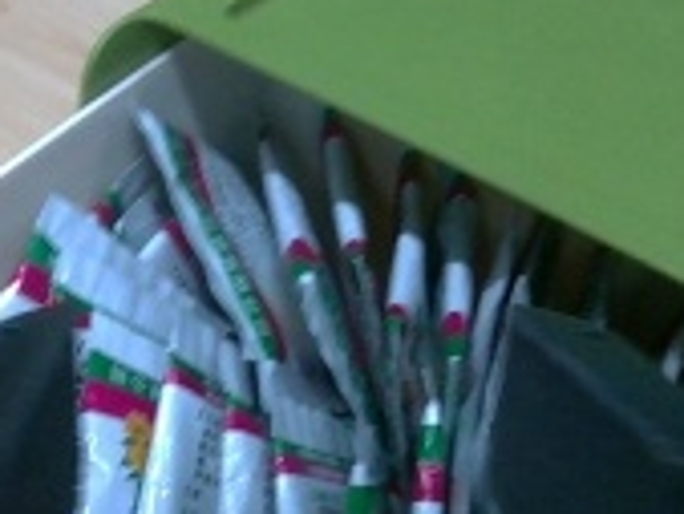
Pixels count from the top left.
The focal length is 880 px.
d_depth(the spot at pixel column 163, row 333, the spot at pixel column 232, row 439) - 1.2 inches.
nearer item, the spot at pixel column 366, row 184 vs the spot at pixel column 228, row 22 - The spot at pixel column 228, row 22.
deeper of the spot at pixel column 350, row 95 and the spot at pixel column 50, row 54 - The spot at pixel column 50, row 54.
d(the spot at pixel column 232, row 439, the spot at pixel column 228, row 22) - 3.3 inches.
